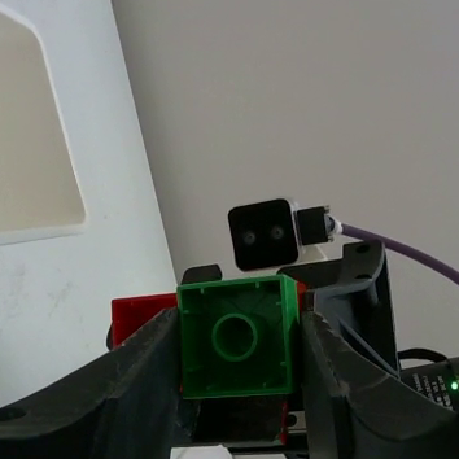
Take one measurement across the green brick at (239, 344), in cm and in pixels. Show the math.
True span ≈ 3.1 cm
Edge pixels: (236, 280), (243, 394)
Span in the image = √((243 - 236)² + (394 - 280)²) = 114 px
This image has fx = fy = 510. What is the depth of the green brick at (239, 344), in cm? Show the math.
Depth = focal length × true span / span in the image = 510 × 3.1 / 114 = 13.9 cm
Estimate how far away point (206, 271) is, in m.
0.285
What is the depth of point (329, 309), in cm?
18.5
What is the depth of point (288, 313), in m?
0.139
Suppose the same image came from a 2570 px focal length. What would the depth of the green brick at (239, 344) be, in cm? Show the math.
Depth = focal length × true span / span in the image = 2570 × 3.1 / 114 = 69.9 cm
